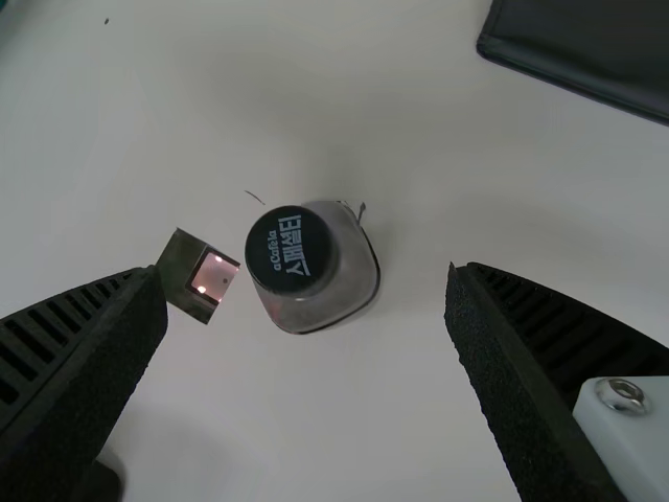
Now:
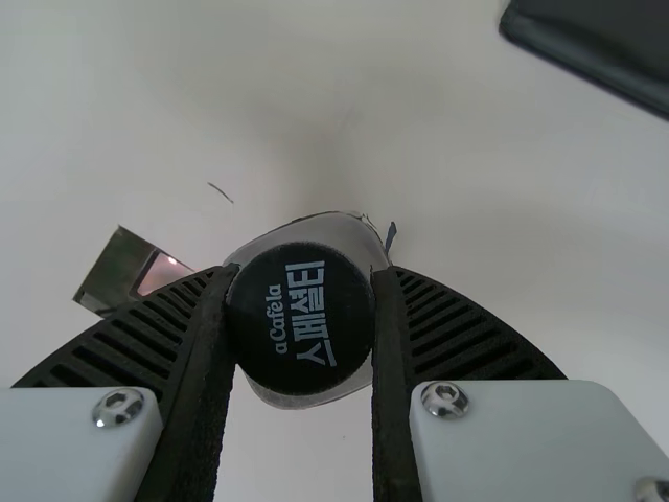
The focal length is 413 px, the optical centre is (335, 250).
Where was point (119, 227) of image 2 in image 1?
[177, 229]
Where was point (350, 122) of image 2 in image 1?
[356, 135]
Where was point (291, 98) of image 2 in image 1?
[307, 120]
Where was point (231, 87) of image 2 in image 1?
[260, 115]
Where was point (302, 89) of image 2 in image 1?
[316, 112]
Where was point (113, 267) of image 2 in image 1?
[173, 261]
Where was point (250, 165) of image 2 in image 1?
[277, 175]
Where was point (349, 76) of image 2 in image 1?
[354, 99]
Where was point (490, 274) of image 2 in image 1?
[479, 252]
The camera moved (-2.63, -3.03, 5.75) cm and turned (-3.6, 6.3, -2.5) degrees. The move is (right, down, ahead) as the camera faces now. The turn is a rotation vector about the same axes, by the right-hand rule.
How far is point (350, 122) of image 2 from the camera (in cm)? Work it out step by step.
Same point in image 1: (356, 135)
Lens distortion: small
Corrected for the turn = (356, 135) rotated by (3.6, -6.3, 2.5) degrees = (316, 107)
Parallax in x = 316 − 350 = -34 px
Pixels from centre = 316 − 335 = -19 px
Depth = (focal length × move right − pixels from centre × move ahead) / parallax = (413 × (-2.63) − (-19) × 5.75) / (-34) = (-1086.19 − (-109.25)) / (-34) = -976.94 / (-34) = 28.7 cm
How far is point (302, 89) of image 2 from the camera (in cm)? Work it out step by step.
Same point in image 1: (316, 112)
Lens distortion: small
Corrected for the turn = (316, 112) rotated by (3.6, -6.3, 2.5) degrees = (276, 79)
Parallax in x = 276 − 302 = -26 px
Pixels from centre = 276 − 335 = -59 px
Depth = (focal length × move right − pixels from centre × move ahead) / parallax = (413 × (-2.63) − (-59) × 5.75) / (-26) = (-1086.19 − (-339.25)) / (-26) = -746.94 / (-26) = 28.7 cm
